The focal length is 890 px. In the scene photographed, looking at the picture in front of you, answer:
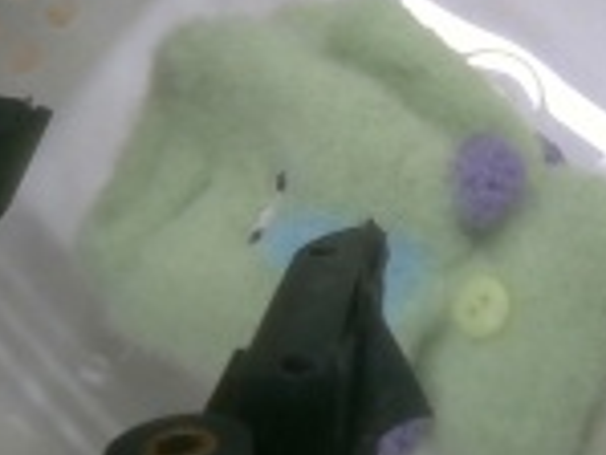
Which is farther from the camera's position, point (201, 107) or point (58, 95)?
point (58, 95)

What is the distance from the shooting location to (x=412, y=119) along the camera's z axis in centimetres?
15.6

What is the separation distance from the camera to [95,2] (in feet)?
0.786

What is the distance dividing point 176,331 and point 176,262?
13mm

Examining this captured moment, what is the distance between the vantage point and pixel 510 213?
0.156 m

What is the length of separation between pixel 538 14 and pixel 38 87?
0.425 feet

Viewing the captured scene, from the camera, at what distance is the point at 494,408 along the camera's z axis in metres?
0.154

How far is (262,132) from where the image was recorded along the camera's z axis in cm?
16.8

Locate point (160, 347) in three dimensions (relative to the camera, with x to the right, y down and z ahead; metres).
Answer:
(-0.026, 0.023, 0.175)

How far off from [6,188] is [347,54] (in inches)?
2.66

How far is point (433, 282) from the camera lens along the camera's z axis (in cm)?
15.9

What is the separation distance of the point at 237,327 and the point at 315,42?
0.055m

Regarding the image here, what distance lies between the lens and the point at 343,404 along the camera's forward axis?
0.076m

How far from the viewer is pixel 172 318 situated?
0.172 meters

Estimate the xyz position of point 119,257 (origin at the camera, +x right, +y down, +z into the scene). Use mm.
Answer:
(-35, 6, 181)

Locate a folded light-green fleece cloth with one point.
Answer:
[388, 237]

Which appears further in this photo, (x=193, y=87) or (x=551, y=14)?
(x=551, y=14)

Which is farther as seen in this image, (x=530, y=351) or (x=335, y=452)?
(x=530, y=351)
